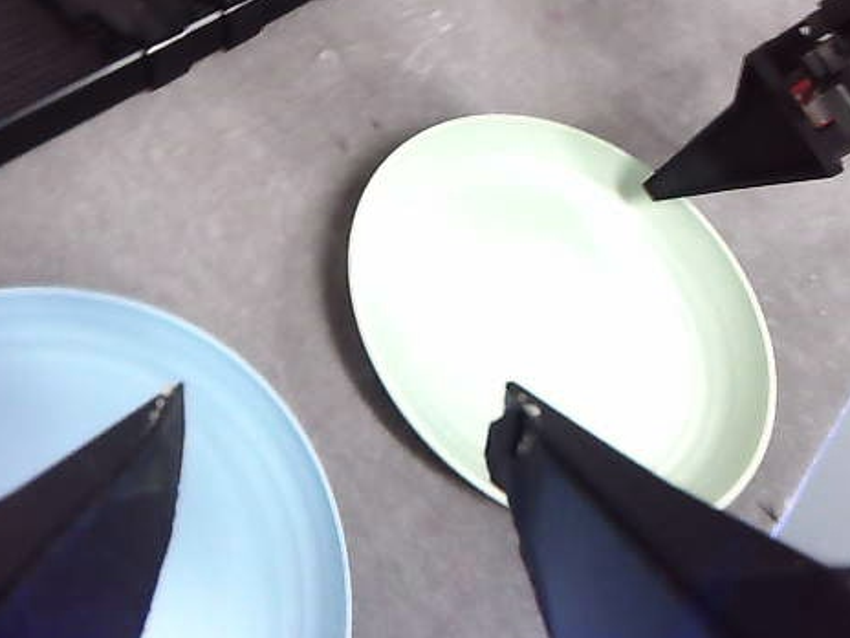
gripper pushed 12 centimeters where it points... still short of the green plate at (515, 253)? yes
The gripper must shift which way to line up with the green plate at (515, 253), left or right? right
